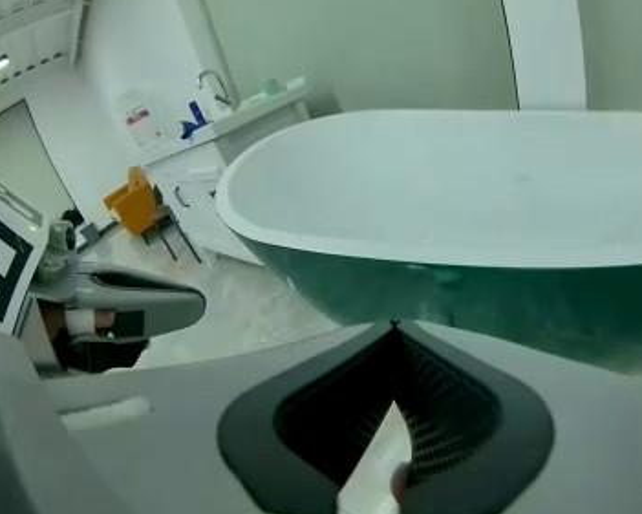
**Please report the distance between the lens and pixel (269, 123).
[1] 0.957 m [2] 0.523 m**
1

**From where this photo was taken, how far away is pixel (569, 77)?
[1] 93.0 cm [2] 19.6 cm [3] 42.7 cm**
3

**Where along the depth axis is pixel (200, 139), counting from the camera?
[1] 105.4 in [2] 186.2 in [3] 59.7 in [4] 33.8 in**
4

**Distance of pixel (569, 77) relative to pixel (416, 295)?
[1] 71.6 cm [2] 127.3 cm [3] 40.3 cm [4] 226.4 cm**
1

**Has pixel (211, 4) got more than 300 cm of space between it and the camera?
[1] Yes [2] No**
2

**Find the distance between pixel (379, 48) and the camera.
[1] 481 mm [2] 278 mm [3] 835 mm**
3

